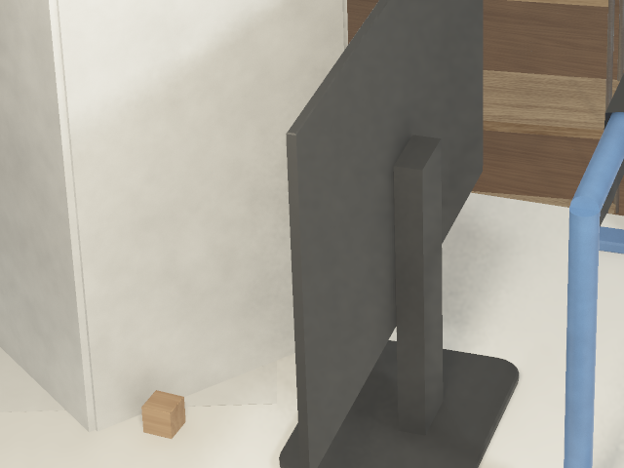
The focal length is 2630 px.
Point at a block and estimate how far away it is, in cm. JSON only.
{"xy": [163, 414], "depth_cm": 233.0}
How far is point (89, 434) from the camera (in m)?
2.351
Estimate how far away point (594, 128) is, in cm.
411.6
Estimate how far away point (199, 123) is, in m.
2.268
